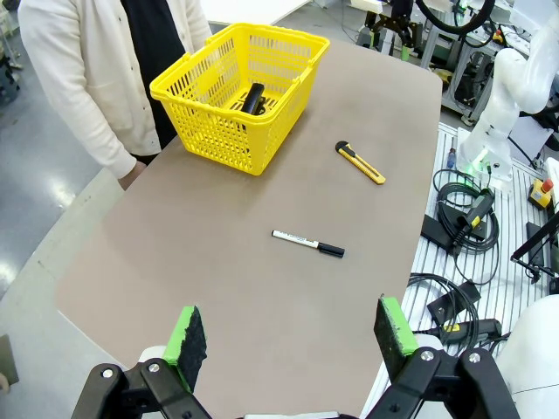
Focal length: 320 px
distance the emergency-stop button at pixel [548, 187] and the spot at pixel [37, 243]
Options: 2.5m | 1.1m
2.5m

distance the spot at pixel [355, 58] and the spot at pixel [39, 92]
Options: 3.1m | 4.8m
3.1m

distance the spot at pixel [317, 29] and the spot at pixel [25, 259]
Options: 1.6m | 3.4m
3.4m

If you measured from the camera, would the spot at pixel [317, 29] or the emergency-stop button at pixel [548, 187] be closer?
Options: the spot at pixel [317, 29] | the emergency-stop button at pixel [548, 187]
the emergency-stop button at pixel [548, 187]

